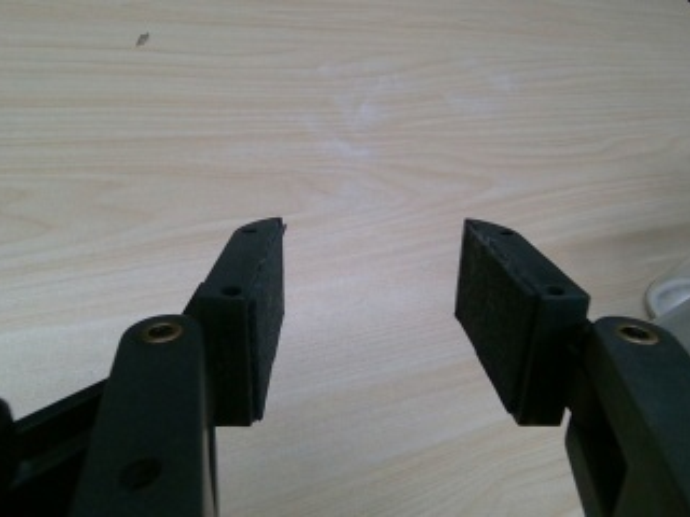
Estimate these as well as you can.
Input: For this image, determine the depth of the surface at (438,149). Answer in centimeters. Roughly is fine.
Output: 30
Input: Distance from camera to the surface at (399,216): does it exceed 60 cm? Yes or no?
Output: no
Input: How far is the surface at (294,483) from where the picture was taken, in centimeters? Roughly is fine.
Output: 17
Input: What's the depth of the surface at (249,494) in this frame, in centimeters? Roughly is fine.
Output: 16
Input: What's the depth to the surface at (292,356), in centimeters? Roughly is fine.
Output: 19
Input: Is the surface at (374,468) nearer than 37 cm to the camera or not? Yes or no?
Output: yes
